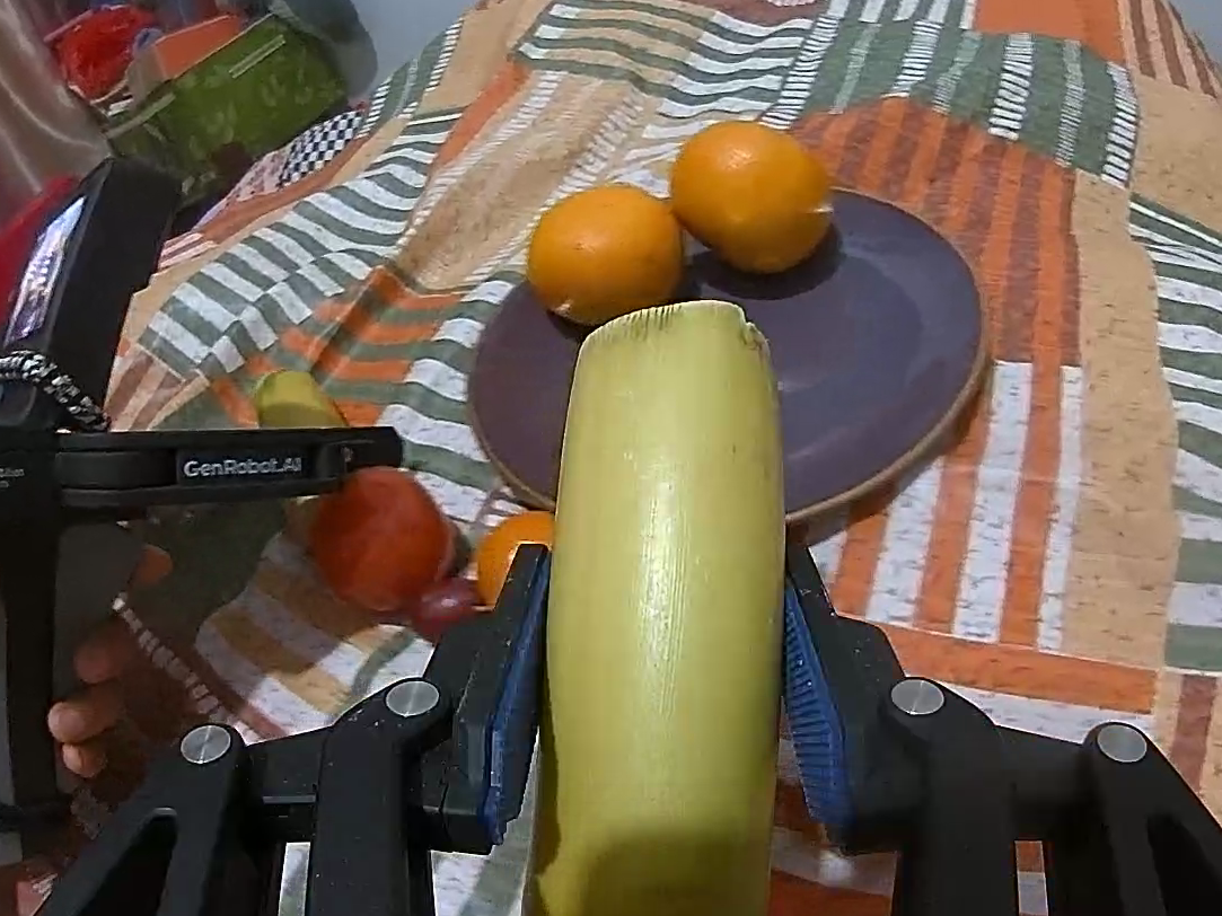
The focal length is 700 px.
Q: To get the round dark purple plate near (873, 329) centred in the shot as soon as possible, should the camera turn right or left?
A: right
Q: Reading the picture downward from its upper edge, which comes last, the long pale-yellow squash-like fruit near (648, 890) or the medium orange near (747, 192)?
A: the long pale-yellow squash-like fruit
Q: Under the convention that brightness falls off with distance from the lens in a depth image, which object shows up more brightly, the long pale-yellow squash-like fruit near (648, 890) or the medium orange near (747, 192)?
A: the long pale-yellow squash-like fruit
